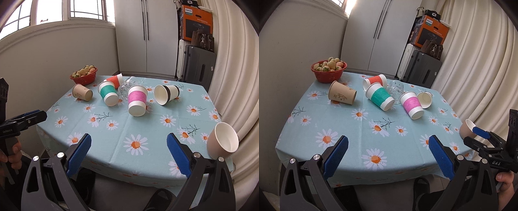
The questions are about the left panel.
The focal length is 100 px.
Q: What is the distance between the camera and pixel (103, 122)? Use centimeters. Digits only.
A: 32.4
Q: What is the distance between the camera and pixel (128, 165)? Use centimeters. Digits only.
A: 20.8
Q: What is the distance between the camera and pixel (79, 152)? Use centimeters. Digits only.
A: 8.0
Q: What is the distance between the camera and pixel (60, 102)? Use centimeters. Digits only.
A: 44.1
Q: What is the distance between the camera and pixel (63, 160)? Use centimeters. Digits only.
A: 6.1
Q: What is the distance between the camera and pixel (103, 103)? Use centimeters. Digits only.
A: 40.3
